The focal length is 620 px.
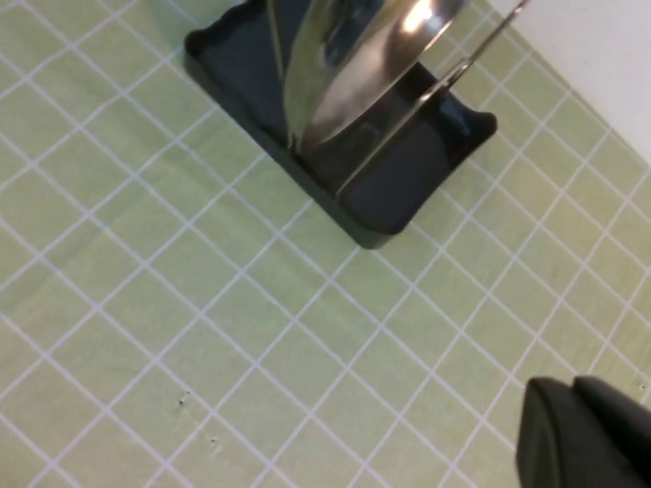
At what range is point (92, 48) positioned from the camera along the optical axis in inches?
17.05

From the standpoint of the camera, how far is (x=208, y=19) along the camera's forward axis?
46.6 centimetres

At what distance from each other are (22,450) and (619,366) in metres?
0.419

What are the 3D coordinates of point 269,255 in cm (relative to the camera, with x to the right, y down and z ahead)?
(-3.8, -0.1, 42.5)

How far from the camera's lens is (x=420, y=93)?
0.495 m

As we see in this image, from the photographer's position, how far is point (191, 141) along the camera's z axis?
43.4cm

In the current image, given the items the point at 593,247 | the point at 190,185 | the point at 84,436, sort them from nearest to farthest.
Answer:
the point at 84,436, the point at 190,185, the point at 593,247

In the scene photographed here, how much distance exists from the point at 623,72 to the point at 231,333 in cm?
38.1

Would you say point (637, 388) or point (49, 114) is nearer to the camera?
point (49, 114)

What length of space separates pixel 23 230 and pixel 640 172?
0.491 meters

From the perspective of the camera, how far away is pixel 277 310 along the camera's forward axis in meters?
0.416

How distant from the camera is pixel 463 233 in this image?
47.6cm

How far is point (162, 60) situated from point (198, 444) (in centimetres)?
26.8

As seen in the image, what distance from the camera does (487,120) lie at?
0.477 m

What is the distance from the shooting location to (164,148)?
0.427 metres

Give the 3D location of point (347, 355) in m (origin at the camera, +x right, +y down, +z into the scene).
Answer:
(0.016, 0.067, 0.420)

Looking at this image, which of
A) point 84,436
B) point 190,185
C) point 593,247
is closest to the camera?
point 84,436

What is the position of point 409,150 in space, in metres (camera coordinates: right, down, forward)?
(0.067, -0.084, 0.484)

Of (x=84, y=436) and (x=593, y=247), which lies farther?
(x=593, y=247)

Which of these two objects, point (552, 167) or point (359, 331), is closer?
point (359, 331)

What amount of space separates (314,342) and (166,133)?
177mm

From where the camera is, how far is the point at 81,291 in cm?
38.5

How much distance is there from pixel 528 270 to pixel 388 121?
0.525ft
